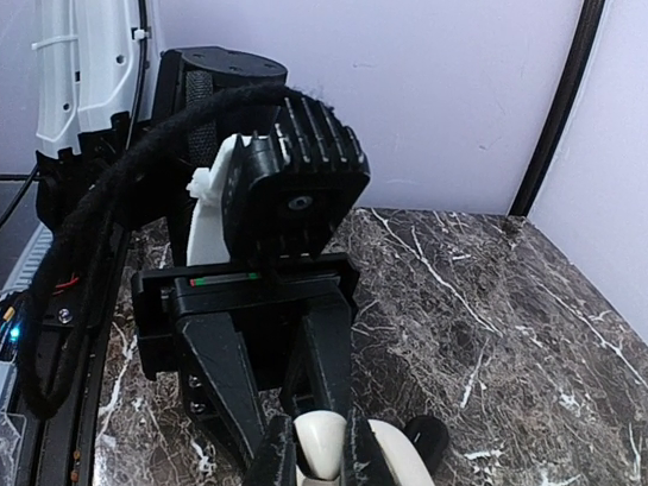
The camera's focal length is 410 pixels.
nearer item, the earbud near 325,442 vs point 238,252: the earbud near 325,442
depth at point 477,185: 75.8 centimeters
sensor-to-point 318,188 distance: 10.7 centimeters
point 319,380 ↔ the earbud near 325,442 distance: 6.4 centimeters
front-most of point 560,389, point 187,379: point 187,379
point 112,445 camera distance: 25.3 centimeters
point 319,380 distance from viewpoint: 14.3 centimeters
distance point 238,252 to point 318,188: 3.9 centimeters
